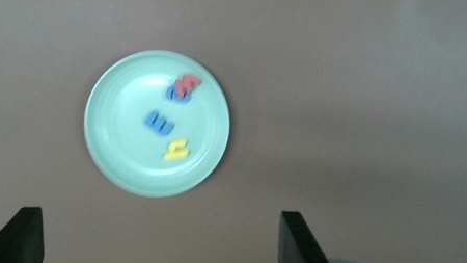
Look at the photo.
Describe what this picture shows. A pale turquoise plate with a few small red, blue and yellow letter-like pieces sits on a plain grey-brown surface, with dark gripper parts at the bottom edge.
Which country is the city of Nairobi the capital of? Nairobi is the capital of Kenya.
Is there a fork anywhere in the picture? No, there is no fork in view.
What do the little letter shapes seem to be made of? Plastic or foam
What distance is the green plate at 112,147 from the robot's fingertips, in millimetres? roughly 422 millimeters
